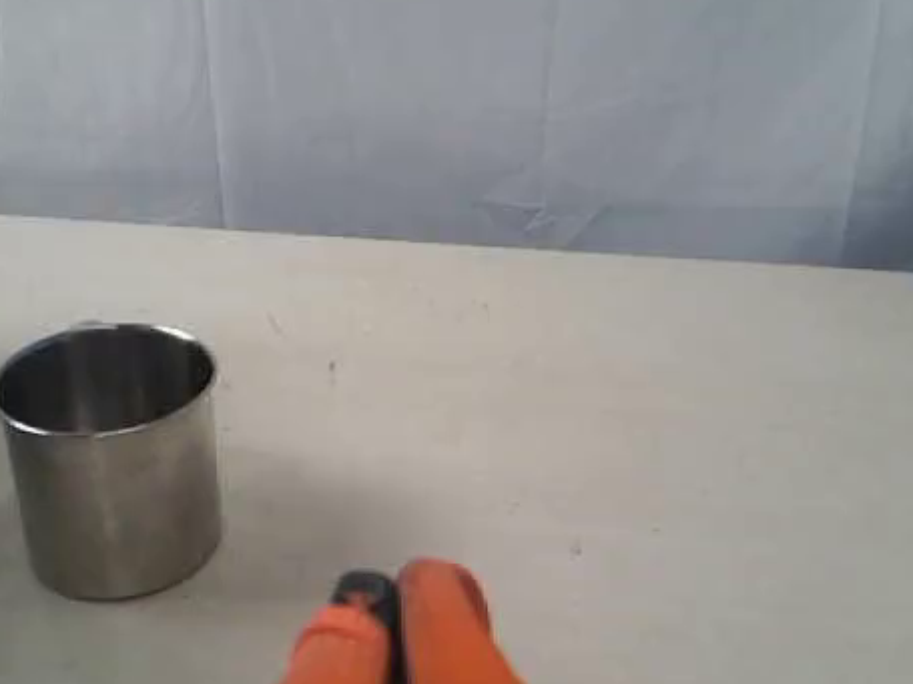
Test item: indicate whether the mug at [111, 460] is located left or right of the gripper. left
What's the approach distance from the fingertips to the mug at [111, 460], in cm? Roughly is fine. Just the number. 22
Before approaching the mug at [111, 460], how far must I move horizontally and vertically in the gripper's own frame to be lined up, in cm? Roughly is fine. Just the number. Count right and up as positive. [-10, -8]
